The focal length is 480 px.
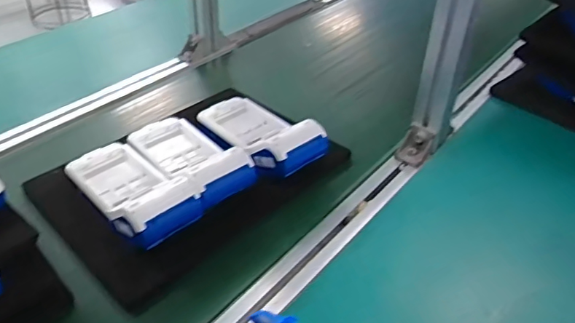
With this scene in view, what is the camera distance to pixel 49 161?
131.3 cm

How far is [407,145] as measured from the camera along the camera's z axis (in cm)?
67.0

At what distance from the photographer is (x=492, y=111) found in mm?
804

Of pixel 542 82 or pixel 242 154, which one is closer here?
pixel 242 154

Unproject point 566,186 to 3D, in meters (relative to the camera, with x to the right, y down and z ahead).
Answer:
(0.396, 0.034, 0.711)

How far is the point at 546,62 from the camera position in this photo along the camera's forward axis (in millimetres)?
736

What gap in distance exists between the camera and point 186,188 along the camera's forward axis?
51.5 cm

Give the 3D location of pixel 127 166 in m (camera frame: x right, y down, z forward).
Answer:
(-0.201, 0.005, 0.596)

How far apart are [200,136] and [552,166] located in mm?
508

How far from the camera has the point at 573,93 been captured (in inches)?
28.96

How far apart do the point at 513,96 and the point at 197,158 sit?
52.2cm

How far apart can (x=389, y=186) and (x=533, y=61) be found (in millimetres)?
325

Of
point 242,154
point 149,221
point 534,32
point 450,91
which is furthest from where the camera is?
point 534,32

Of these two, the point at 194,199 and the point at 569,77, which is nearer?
the point at 194,199

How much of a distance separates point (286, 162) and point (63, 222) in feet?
0.891

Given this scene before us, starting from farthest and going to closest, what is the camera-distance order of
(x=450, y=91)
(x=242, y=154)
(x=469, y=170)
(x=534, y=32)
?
1. (x=469, y=170)
2. (x=534, y=32)
3. (x=450, y=91)
4. (x=242, y=154)

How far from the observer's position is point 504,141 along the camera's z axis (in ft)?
2.537

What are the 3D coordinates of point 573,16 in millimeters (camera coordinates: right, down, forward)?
(400, -205, 687)

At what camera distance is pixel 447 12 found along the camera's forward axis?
0.561 m

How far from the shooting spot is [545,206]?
28.54 inches

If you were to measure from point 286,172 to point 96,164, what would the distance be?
0.238 metres

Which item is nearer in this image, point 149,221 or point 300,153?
point 149,221

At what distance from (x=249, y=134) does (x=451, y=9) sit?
29.7 cm
